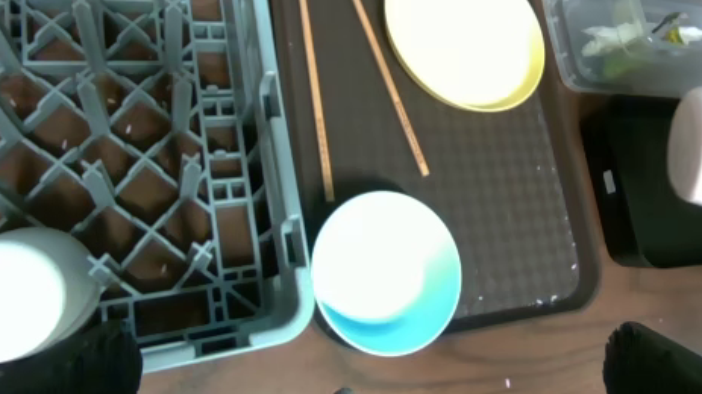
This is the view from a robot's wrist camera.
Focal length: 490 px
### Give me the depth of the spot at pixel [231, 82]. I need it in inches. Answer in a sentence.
The z-distance from the camera to the spot at pixel [231, 82] is 15.5 in.

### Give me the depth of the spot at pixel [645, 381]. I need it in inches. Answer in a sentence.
The z-distance from the camera to the spot at pixel [645, 381] is 3.3 in.

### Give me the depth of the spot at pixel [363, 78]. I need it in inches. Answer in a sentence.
The z-distance from the camera to the spot at pixel [363, 78] is 17.7 in.

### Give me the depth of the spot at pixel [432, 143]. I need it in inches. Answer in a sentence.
The z-distance from the camera to the spot at pixel [432, 143] is 18.0 in.

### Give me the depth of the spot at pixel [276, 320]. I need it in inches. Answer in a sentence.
The z-distance from the camera to the spot at pixel [276, 320] is 11.7 in.

